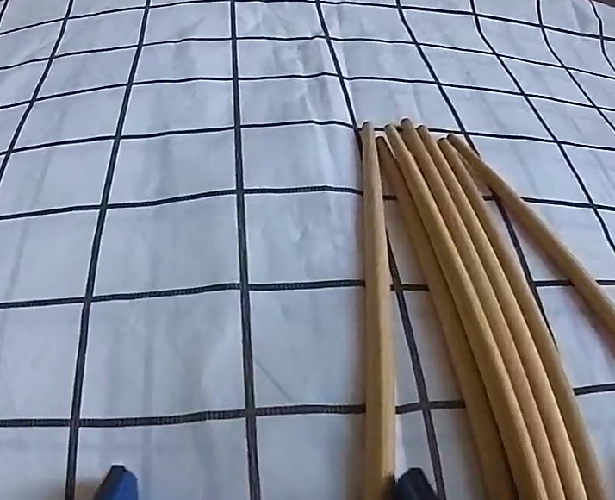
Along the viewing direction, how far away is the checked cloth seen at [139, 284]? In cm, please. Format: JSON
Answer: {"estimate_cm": 15.2}
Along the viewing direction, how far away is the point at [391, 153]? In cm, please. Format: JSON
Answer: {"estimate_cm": 19.5}
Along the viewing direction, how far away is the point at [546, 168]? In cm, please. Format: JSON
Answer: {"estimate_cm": 20.7}
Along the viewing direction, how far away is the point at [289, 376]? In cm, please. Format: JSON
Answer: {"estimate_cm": 13.5}
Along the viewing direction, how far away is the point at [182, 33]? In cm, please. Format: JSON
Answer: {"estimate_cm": 25.3}
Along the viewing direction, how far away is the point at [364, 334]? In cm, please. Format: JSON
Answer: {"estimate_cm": 14.5}
